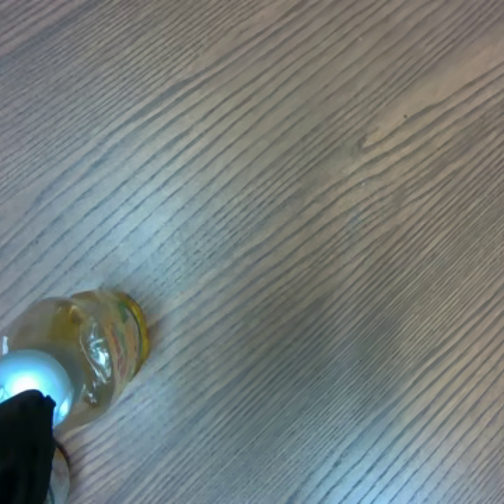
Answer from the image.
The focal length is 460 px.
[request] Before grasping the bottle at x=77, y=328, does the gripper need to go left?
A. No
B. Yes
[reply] B
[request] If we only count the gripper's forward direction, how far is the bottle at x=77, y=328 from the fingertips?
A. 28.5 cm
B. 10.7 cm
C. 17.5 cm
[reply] B
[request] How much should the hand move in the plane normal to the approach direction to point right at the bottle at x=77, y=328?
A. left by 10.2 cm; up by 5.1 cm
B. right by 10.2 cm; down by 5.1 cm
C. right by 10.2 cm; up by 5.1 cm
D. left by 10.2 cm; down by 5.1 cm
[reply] D
